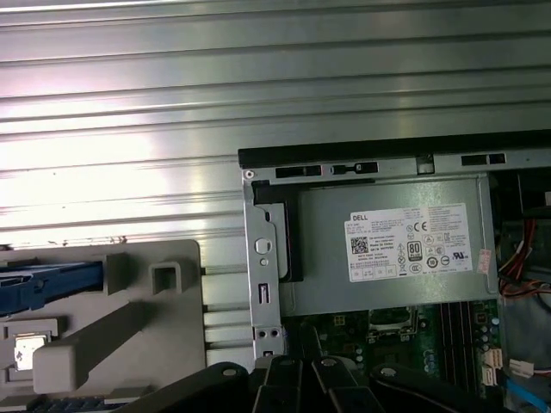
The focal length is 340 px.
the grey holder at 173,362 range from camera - 35.5 centimeters
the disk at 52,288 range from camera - 24.8 centimeters
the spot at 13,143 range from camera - 36.6 centimeters
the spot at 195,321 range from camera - 35.8 centimeters
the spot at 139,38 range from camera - 37.4 centimeters
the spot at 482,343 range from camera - 34.4 centimeters
